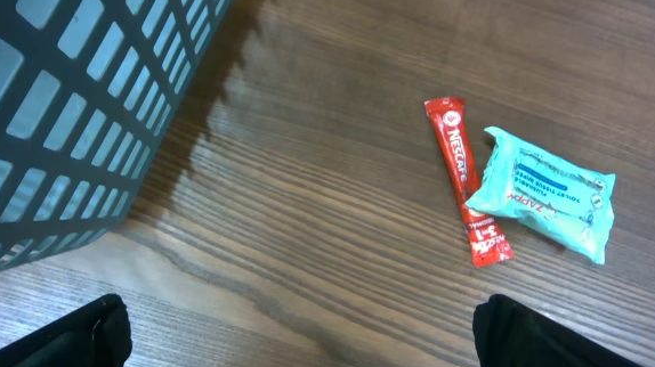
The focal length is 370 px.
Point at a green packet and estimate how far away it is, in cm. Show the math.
Pixel: (539, 189)
Edge pixels: (485, 170), (611, 221)
Span in pixels = √((611 - 485)² + (221 - 170)²) = 136 px
Physical span ≈ 11.3 cm
Distance = focal length · physical span / span in pixels = 370 · 11.3 / 136 = 30.7 cm
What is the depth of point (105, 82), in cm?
18.4
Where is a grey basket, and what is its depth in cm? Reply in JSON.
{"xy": [72, 50], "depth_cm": 14.9}
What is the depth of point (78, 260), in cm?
30.6
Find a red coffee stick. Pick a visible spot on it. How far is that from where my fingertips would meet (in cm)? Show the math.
Where the fingertips would meet: pixel (304, 314), depth ≈ 9.5 cm
Red coffee stick: pixel (445, 108), depth ≈ 33.6 cm
Forward = object depth - fingertip depth = 33.6 - 9.5 = 24.1 cm
Right of the fingertips ≈ 12.5 cm
Down from the fingertips ≈ -10.2 cm
Distance = √(forward² + right² + down²) = √(24.1² + 12.5² + (-10.2)²) = 29.0 cm
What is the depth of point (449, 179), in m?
0.33
